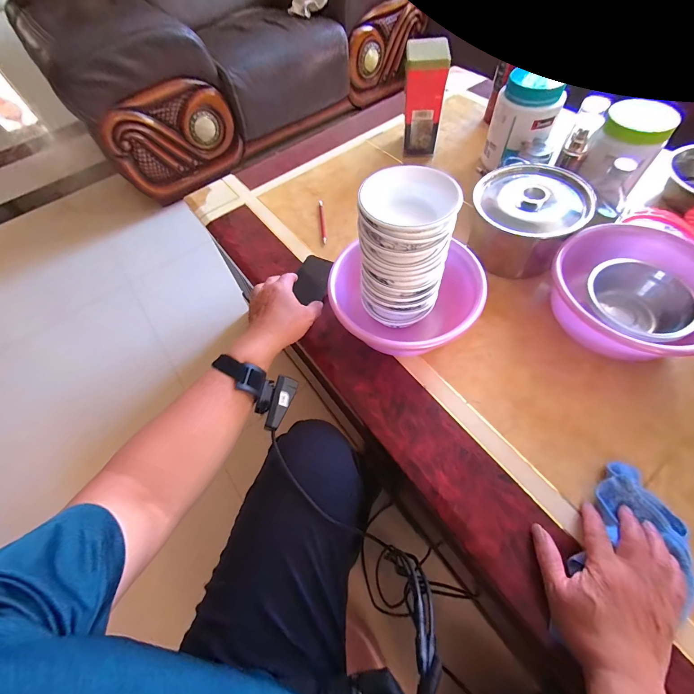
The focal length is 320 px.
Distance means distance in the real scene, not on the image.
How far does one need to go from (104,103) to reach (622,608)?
6.015 feet

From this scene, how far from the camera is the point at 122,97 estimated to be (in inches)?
46.95

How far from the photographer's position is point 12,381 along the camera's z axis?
127.0 centimetres

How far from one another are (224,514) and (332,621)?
7.80 inches

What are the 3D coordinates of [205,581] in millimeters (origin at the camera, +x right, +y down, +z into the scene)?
(-193, 320, 443)

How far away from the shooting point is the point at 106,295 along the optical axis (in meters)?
1.31

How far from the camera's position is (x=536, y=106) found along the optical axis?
0.63 metres

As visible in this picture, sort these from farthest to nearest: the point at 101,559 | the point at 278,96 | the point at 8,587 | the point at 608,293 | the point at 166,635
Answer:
the point at 278,96 → the point at 608,293 → the point at 166,635 → the point at 101,559 → the point at 8,587

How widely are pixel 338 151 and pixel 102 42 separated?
3.337 feet

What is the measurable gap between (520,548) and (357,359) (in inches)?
12.19

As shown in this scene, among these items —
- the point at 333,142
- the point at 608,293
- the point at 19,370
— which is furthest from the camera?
the point at 19,370

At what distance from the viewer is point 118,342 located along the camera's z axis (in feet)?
4.46

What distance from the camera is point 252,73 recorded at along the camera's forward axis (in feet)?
4.63

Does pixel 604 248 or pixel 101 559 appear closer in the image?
pixel 101 559

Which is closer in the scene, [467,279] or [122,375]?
[467,279]

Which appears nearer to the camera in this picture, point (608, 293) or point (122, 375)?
point (608, 293)

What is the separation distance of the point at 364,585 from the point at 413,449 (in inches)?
20.25

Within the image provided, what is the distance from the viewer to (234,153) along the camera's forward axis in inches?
63.74

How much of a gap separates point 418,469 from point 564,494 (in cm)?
17.8

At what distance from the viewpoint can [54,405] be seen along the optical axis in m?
1.27

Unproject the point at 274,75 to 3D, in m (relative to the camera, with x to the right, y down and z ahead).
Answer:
(-0.328, -1.220, 1.457)

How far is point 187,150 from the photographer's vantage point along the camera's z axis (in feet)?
4.80

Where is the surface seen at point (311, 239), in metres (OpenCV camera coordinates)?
(-0.074, -0.223, 0.668)
